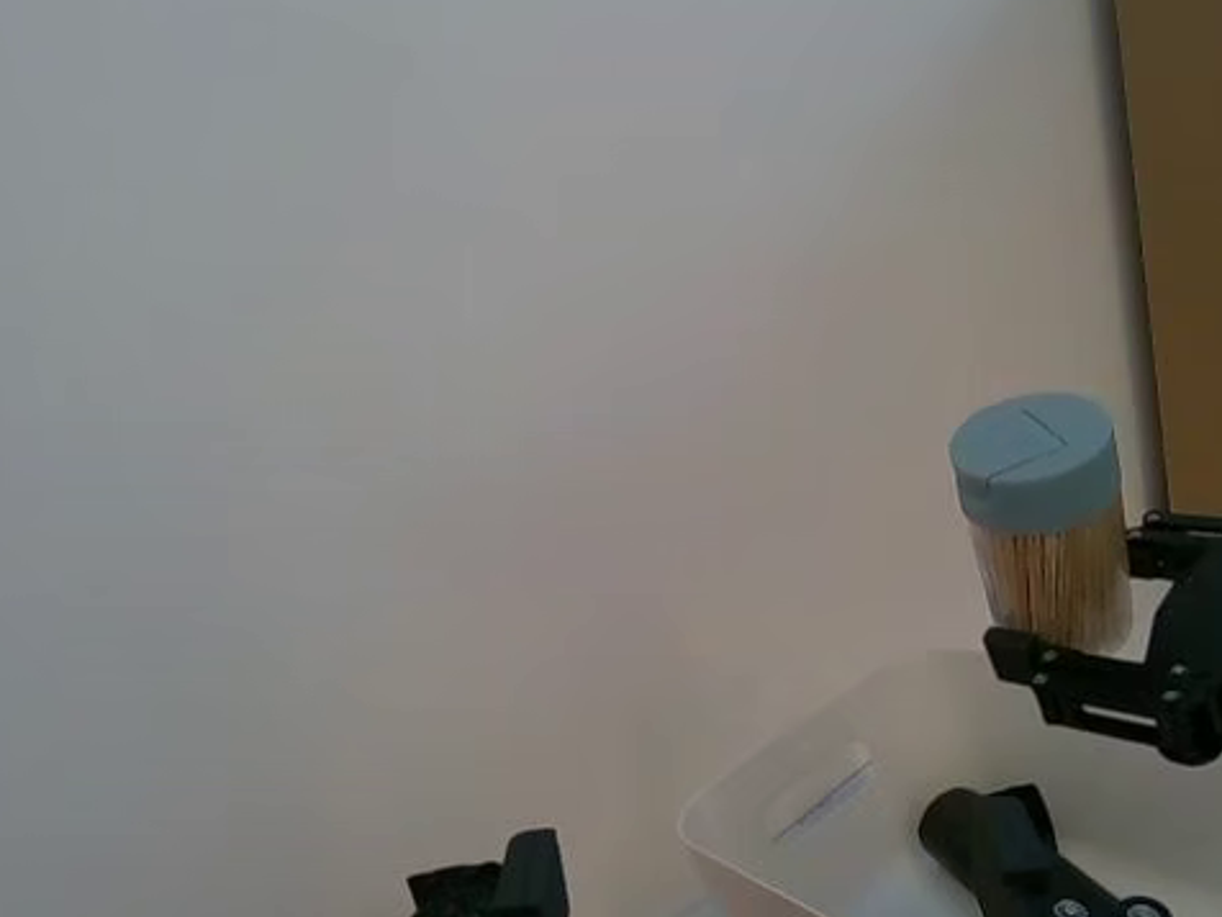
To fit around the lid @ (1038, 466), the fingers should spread 4.7 centimeters.
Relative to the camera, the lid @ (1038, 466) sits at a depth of 30.5 centimeters.
